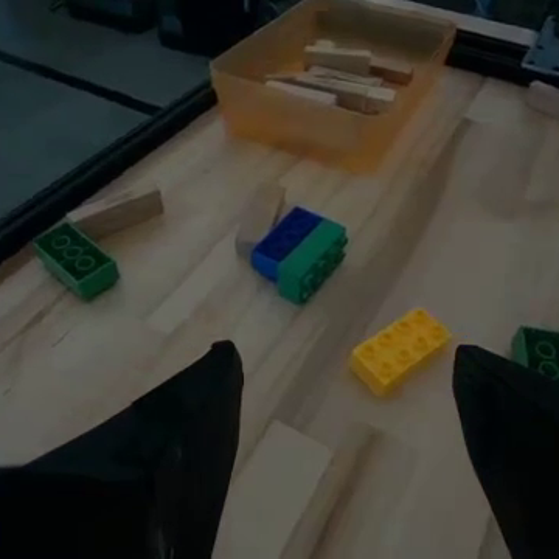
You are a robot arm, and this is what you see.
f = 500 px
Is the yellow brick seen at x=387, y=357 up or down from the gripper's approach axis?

Move the gripper down.

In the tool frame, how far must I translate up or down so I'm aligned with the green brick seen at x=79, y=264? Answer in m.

Move 0.057 meters down.

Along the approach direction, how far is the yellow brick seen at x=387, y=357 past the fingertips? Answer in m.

Still 0.192 meters.

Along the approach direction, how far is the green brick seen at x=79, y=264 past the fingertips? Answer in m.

Still 0.253 meters.

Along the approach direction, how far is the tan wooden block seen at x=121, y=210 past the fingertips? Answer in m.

Still 0.307 meters.

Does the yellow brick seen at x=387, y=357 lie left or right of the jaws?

I'd say right.

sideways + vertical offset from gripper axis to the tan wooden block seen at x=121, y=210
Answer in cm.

You'd move 16.4 centimeters left and 2.8 centimeters down.

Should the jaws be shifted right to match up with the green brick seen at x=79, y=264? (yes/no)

No

